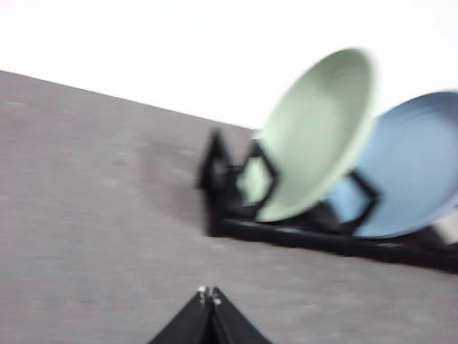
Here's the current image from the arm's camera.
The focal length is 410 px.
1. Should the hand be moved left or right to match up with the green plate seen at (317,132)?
Right
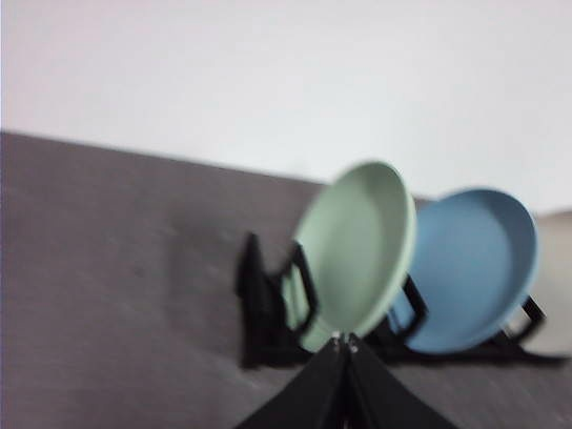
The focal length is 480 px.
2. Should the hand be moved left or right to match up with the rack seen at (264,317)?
Left
